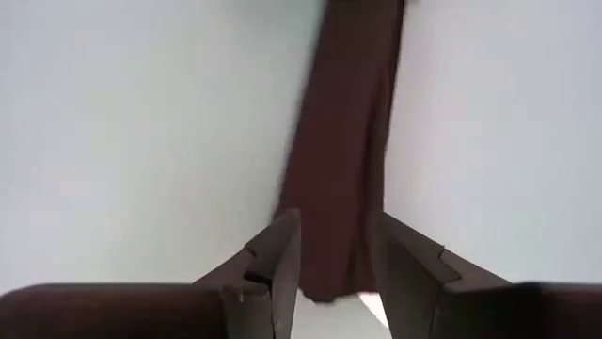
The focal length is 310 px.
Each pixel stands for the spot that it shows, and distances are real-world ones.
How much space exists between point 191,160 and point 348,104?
0.326ft

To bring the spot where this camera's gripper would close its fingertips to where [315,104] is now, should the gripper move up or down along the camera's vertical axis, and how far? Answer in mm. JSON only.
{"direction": "up", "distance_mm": 58}

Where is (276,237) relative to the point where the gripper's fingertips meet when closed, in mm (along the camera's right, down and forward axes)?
(-18, -1, -30)

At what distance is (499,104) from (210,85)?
6.53 inches

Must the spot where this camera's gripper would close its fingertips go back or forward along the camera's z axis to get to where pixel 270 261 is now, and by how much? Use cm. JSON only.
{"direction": "back", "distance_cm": 4.3}

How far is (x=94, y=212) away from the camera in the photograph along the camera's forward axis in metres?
0.185

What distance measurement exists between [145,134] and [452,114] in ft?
0.596

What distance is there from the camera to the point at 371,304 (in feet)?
0.579

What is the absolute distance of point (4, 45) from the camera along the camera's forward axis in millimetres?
195

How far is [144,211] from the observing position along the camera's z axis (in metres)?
0.183

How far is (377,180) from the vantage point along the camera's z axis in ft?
0.589

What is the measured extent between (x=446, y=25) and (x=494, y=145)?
73 mm

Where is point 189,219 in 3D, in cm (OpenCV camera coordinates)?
(-6.9, 2.9, 18.1)

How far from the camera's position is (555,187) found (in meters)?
0.165

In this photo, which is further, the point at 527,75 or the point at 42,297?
the point at 527,75

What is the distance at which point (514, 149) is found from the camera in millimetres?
167

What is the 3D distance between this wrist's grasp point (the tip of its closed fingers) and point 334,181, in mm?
74

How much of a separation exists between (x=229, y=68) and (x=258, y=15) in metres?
0.036

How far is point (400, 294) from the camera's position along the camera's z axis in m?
0.078

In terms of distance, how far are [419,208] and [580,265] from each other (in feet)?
0.297

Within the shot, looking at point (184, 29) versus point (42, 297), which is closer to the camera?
point (42, 297)

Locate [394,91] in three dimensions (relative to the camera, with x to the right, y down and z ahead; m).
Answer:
(0.053, -0.047, 0.179)

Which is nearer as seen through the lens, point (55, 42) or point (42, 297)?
point (42, 297)

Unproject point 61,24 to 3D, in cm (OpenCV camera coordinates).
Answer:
(-15.5, -9.3, 19.2)

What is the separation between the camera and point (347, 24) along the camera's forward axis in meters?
0.183
